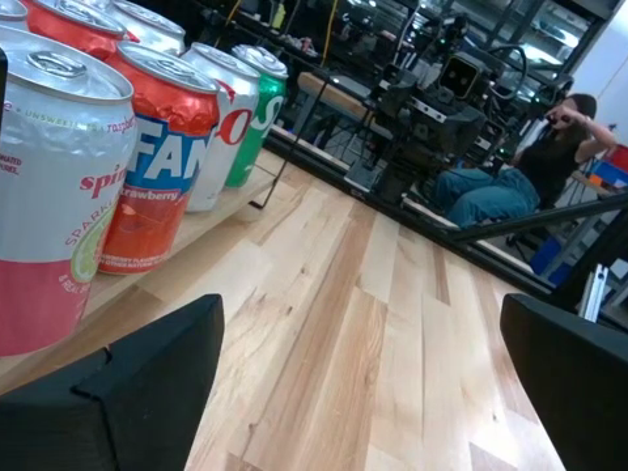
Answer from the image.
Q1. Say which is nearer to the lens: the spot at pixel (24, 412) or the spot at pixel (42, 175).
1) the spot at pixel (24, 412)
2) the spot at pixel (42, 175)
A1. 1

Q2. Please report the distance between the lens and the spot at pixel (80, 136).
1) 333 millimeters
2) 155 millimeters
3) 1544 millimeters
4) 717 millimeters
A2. 2

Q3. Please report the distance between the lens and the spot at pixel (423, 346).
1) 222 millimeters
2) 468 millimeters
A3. 2

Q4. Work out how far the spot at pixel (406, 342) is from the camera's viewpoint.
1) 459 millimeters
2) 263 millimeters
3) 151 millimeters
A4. 1

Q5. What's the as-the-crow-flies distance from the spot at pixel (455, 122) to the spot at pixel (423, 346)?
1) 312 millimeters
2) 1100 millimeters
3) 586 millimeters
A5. 1

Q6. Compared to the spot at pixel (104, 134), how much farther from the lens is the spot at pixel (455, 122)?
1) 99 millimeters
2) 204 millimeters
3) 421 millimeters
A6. 3

